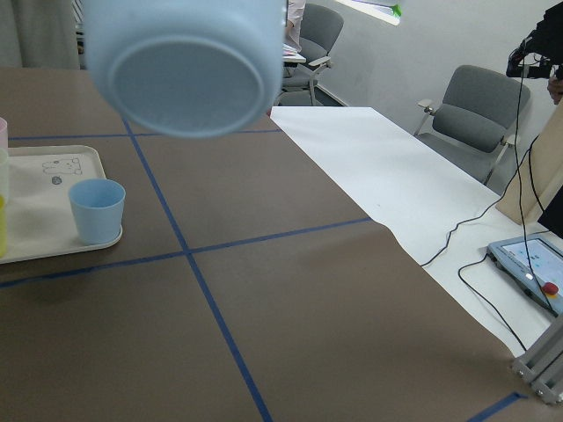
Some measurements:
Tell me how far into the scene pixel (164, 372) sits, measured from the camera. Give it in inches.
19in
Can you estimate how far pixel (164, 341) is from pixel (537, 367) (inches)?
20in
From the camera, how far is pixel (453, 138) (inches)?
101in
